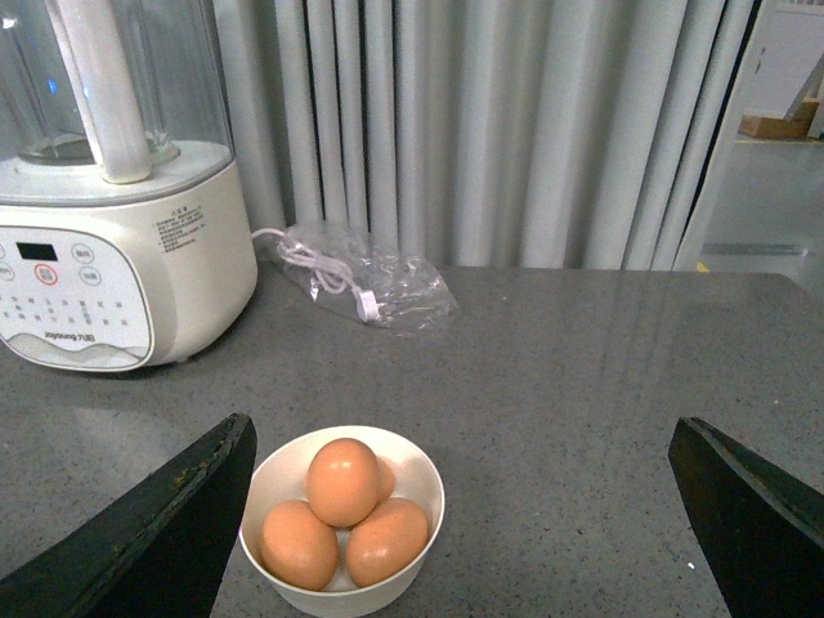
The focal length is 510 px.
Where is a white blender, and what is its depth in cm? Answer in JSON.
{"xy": [126, 254], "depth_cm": 38.8}
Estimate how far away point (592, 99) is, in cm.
57.3
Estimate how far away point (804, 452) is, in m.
0.39
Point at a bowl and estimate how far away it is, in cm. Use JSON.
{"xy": [278, 477], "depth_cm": 32.4}
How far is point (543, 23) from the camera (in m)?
0.55
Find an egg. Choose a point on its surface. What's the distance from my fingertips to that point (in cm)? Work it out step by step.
Where the fingertips would meet: at (453, 430), depth: about 10.0 cm
Egg: at (299, 546), depth: about 27.8 cm
Forward = object depth - fingertip depth = 27.8 - 10.0 = 17.8 cm
Right of the fingertips: about -7.0 cm
Down from the fingertips: about 10.3 cm
Straight-line distance = sqrt(forward^2 + right^2 + down^2) = sqrt(17.8^2 + (-7.0)^2 + 10.3^2) = 21.7 cm
